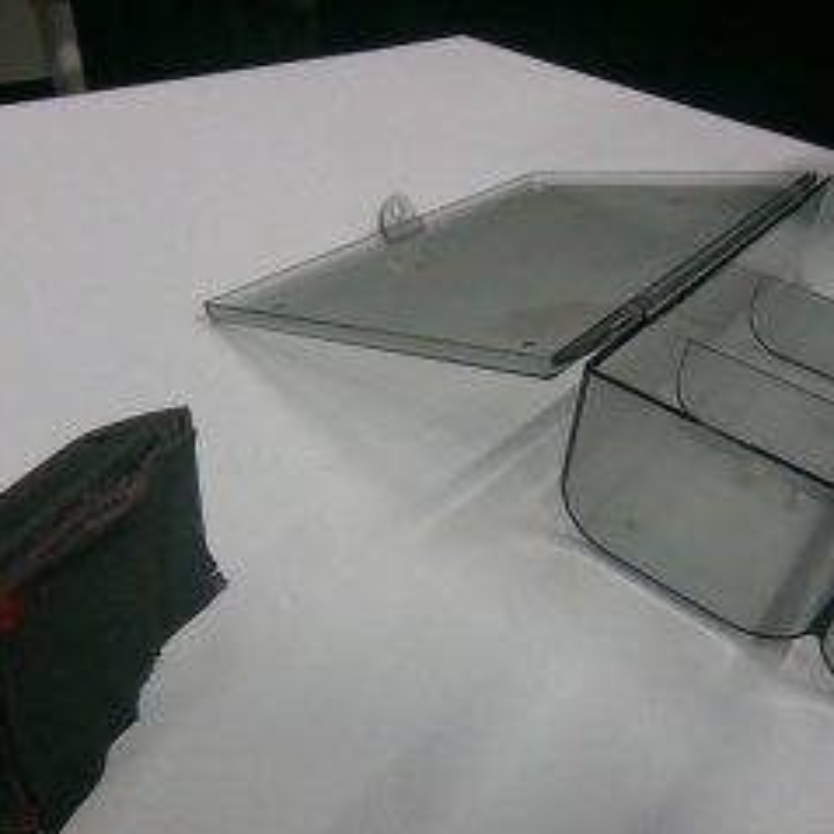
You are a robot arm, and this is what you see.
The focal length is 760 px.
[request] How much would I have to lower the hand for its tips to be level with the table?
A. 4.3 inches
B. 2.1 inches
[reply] B
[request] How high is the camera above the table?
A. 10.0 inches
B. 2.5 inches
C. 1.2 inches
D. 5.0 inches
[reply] D
